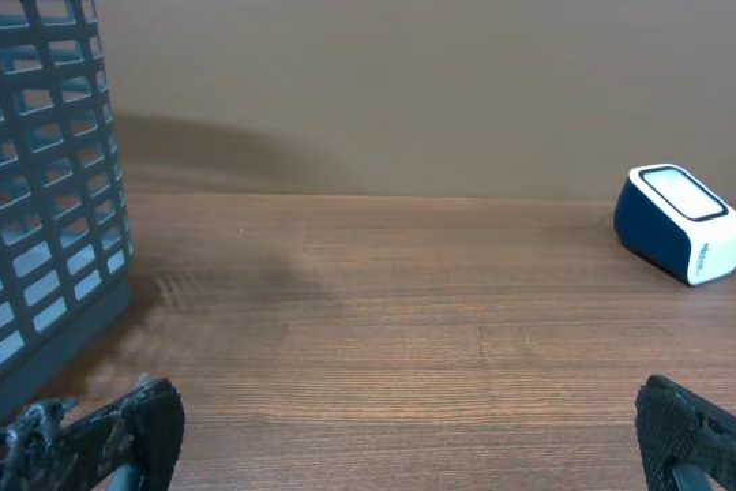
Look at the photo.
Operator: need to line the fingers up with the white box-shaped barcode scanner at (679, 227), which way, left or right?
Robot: right
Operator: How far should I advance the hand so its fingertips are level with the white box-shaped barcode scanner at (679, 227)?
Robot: 328 millimeters
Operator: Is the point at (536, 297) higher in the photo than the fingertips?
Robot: yes
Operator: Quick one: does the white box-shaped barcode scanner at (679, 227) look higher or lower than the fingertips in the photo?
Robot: higher
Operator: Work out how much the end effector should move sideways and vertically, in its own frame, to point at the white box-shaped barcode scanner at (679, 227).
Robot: 263 millimeters to the right, then 101 millimeters down
